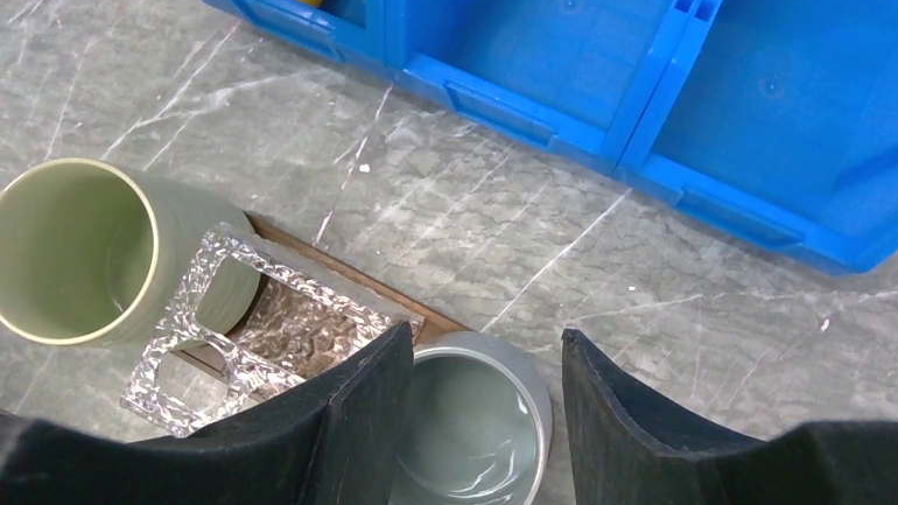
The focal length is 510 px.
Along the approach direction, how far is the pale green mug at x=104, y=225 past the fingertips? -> The along-axis distance from the fingertips to the pale green mug at x=104, y=225 works out to 12.9 centimeters.
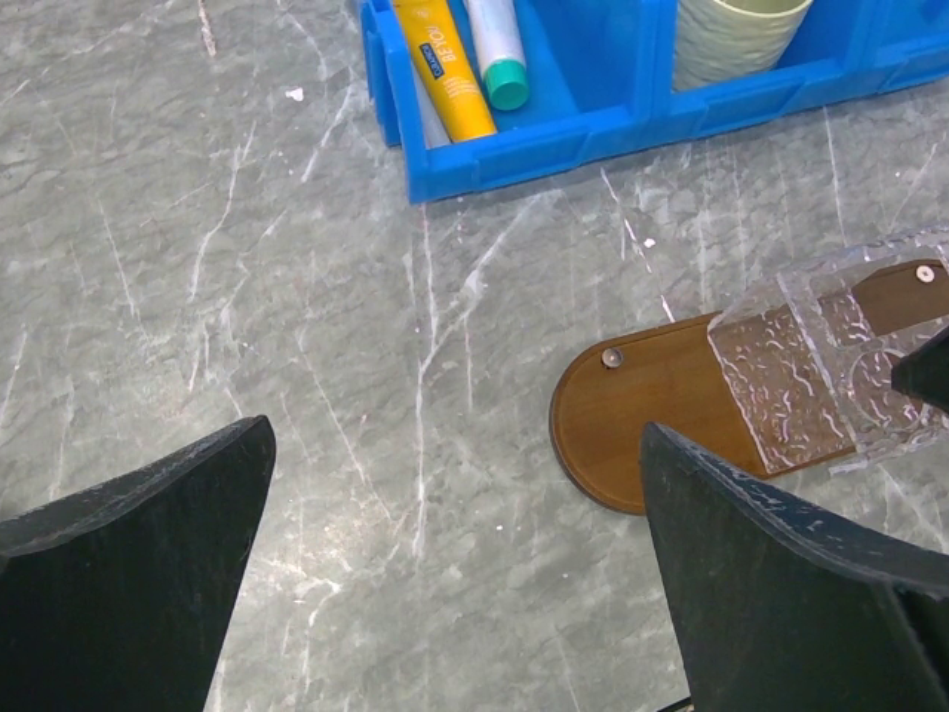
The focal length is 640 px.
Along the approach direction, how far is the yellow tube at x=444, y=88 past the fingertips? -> The along-axis distance from the fingertips to the yellow tube at x=444, y=88 works out to 31.8 centimeters.
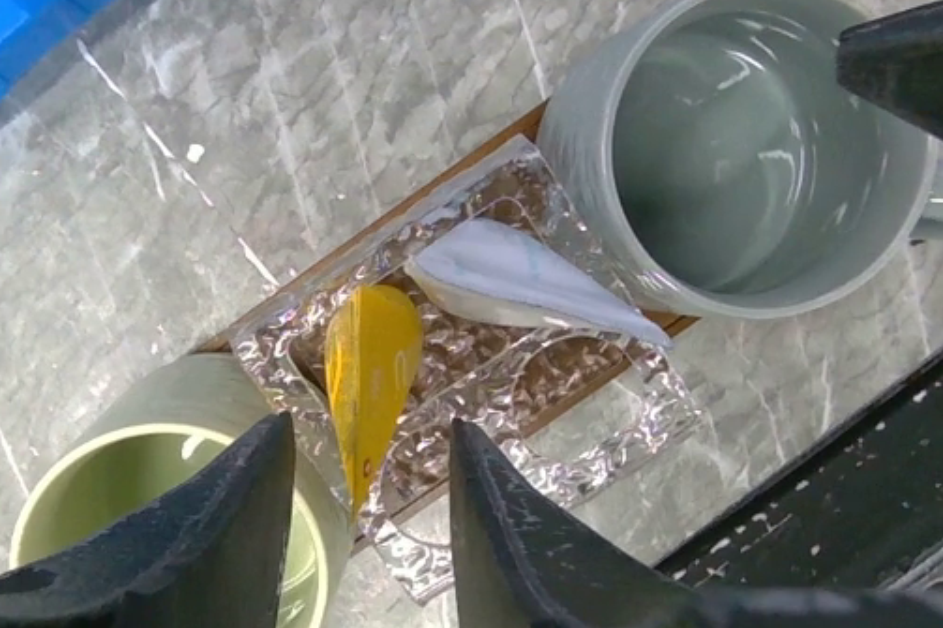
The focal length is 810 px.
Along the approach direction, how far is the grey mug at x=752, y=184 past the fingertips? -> The along-axis distance from the fingertips to the grey mug at x=752, y=184 works out to 14.6 centimeters.
